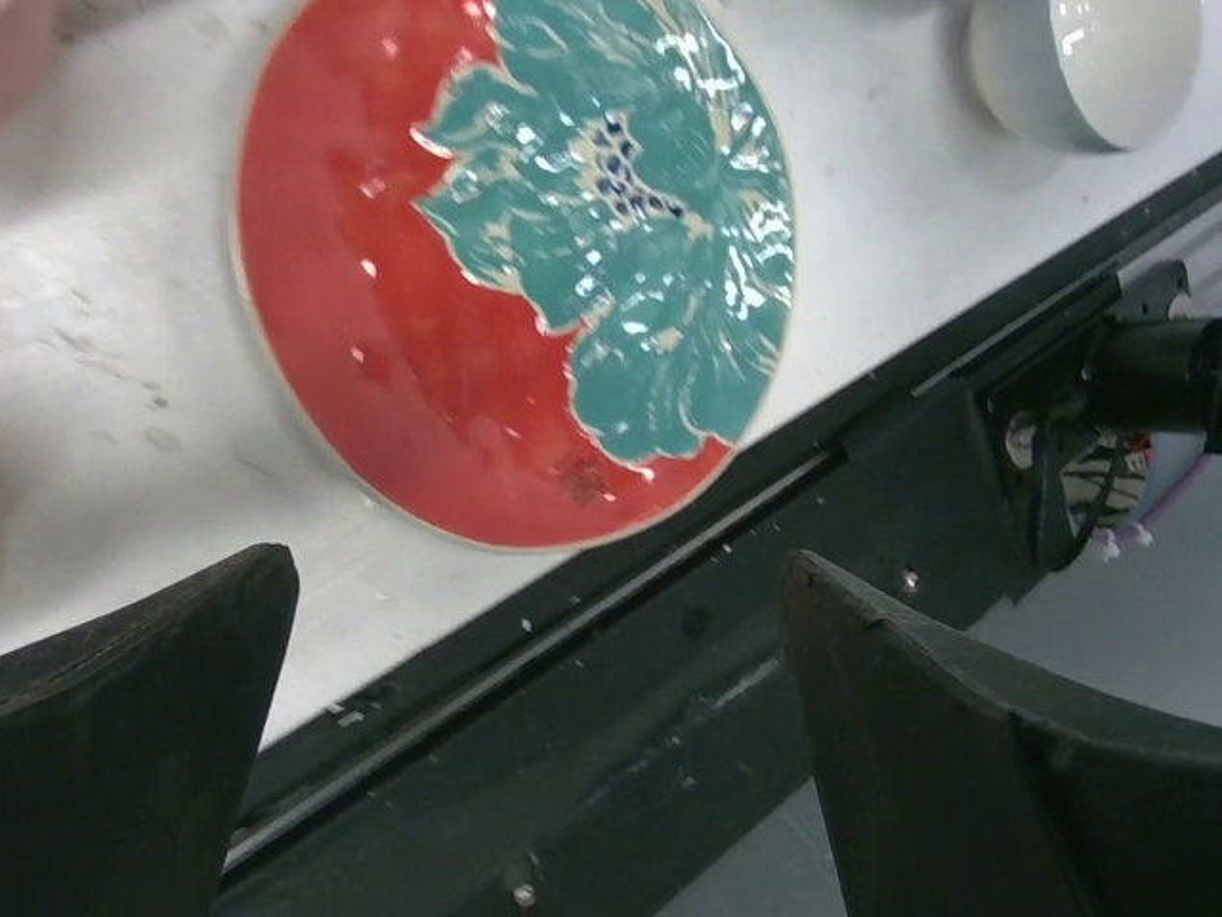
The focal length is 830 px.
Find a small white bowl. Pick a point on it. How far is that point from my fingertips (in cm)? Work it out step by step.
Where the fingertips would meet: pixel (534, 563), depth ≈ 14.9 cm
Small white bowl: pixel (1104, 62), depth ≈ 39.8 cm
Forward = object depth − fingertip depth = 39.8 − 14.9 = 24.9 cm
Right of the fingertips ≈ 26.9 cm
Down from the fingertips ≈ -21.5 cm
Distance = √(forward² + right² + down²) = √(24.9² + 26.9² + (-21.5)²) = 42.5 cm
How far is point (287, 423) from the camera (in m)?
0.28
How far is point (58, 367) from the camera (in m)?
0.24
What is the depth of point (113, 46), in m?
0.24
